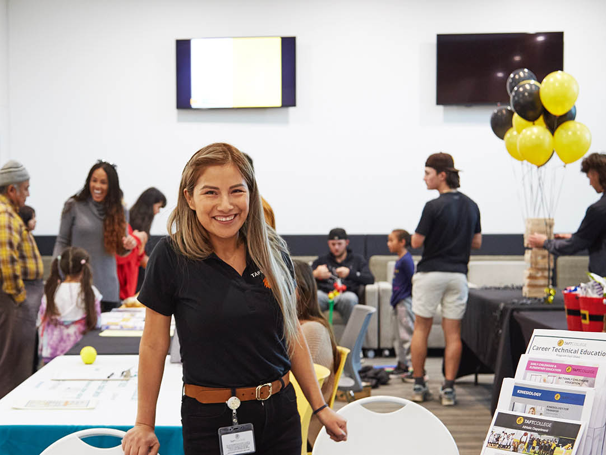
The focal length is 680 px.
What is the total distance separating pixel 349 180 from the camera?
6.81 meters

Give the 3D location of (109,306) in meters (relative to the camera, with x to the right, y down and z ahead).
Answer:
(-1.24, 0.51, 4.33)

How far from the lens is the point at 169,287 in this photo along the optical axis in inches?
60.2

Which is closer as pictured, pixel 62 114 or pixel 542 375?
pixel 542 375

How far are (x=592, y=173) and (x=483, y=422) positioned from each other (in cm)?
155

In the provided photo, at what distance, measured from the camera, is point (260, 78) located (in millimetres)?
6585

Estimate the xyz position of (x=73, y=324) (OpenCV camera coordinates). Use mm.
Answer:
(-1151, 487, 3378)

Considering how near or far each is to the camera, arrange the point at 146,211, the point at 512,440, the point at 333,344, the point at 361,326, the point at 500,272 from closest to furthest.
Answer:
the point at 512,440 → the point at 333,344 → the point at 361,326 → the point at 146,211 → the point at 500,272

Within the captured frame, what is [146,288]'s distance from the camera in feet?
5.00

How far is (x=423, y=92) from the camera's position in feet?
22.1

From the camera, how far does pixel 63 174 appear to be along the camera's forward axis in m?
6.66

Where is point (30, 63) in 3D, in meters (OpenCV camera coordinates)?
(-2.68, -1.61, 6.58)

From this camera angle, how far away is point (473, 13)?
6.73 m

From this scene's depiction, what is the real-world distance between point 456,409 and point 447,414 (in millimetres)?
128

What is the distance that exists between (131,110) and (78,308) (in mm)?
3705

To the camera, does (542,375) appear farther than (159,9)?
No

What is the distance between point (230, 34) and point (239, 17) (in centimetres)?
19

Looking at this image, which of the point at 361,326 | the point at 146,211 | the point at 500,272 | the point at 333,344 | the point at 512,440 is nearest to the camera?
the point at 512,440

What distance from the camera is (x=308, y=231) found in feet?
22.4

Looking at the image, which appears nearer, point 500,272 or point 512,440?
point 512,440

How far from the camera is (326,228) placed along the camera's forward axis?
684 centimetres

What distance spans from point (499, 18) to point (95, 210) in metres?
4.50

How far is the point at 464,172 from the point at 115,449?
5649 millimetres
